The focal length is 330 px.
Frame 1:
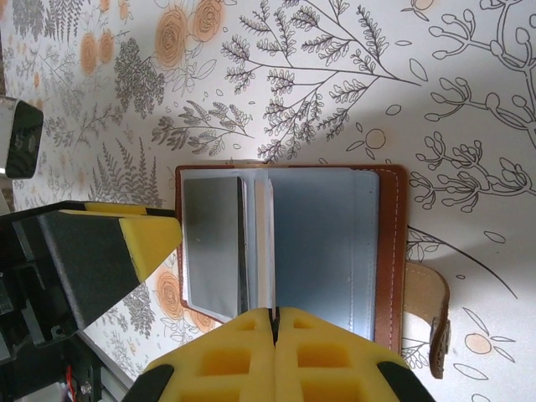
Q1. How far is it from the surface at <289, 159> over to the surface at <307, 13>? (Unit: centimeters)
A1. Estimated: 7.2 centimeters.

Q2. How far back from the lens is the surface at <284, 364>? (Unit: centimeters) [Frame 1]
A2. Depth: 6.3 centimeters.

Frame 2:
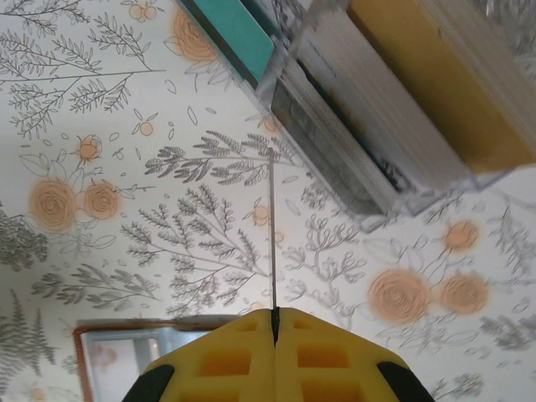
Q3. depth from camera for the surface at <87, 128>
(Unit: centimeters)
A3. Close to 23.4 centimeters.

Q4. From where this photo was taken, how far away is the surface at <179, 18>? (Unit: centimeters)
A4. It's about 21.3 centimeters away.

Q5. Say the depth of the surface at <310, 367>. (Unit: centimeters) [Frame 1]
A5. 7.1 centimeters or so.

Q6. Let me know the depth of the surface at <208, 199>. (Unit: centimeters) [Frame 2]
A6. I'd say 22.8 centimeters.

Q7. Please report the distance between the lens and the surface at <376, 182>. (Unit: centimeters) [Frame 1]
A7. Estimated at 13.7 centimeters.

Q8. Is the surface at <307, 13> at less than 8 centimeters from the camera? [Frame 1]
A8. Nope

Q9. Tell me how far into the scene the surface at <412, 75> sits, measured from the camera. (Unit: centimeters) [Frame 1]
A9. 13.0 centimeters, roughly.

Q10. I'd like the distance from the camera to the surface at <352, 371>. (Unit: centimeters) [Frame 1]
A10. Maybe 6.0 centimeters.

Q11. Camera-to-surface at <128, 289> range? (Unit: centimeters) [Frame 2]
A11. 24.8 centimeters, roughly.

